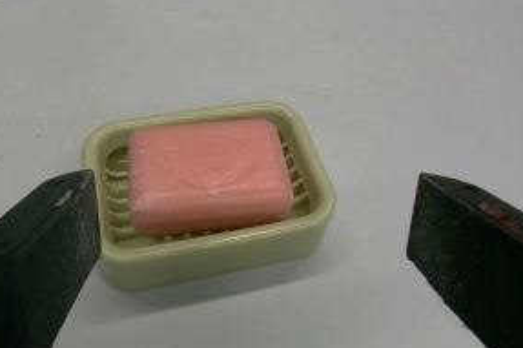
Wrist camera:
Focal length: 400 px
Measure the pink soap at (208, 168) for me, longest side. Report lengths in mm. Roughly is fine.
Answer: 74 mm
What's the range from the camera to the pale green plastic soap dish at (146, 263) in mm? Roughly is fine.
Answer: 178 mm
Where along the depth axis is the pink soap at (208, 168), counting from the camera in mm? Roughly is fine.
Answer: 185 mm
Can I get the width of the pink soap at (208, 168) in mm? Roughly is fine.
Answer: 52 mm
